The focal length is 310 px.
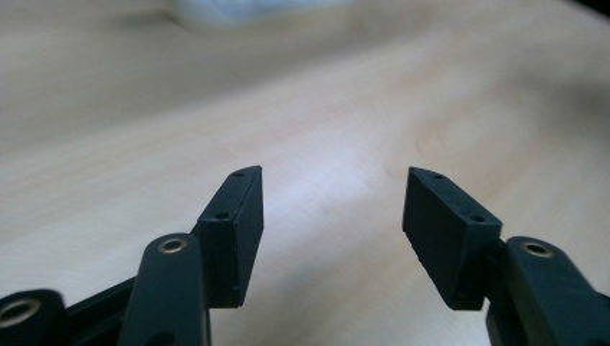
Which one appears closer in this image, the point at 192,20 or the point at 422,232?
the point at 422,232

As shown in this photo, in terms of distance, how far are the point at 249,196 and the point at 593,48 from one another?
44.7cm

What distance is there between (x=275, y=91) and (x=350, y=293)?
0.423 ft

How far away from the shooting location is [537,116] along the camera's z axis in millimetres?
246

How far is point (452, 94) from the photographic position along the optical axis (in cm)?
24.1

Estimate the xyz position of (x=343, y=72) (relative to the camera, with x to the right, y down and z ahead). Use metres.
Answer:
(0.027, -0.073, 0.226)

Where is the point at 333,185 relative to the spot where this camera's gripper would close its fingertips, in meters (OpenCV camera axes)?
(0.005, -0.001, 0.057)

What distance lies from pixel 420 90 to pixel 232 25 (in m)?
0.149

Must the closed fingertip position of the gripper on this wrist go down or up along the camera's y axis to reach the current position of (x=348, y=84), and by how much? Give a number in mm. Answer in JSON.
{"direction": "up", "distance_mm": 70}

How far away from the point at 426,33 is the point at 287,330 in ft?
0.921

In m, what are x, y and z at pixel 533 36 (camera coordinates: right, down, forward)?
(0.244, -0.146, 0.332)

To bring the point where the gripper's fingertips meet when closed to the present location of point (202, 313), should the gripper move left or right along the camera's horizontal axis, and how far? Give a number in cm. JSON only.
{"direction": "left", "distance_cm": 2.7}

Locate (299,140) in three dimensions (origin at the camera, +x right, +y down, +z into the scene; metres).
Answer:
(-0.003, -0.019, 0.183)

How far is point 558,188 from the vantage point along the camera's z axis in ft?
0.664

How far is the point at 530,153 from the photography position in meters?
0.218

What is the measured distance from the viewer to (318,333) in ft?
0.415

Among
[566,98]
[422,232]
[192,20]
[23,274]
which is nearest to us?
[422,232]

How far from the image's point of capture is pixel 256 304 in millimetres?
128

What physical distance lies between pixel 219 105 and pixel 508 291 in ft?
0.545

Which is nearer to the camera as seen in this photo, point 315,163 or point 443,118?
point 315,163

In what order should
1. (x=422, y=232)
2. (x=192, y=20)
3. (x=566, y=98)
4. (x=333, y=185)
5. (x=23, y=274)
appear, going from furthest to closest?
(x=566, y=98)
(x=192, y=20)
(x=333, y=185)
(x=23, y=274)
(x=422, y=232)

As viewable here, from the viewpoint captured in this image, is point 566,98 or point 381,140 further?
point 566,98

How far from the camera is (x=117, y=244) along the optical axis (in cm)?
13.0

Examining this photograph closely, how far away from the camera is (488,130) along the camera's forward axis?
22.4 cm

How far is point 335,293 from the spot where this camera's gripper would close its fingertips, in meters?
0.051

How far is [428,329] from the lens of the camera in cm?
13.5

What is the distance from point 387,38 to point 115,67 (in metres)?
0.211
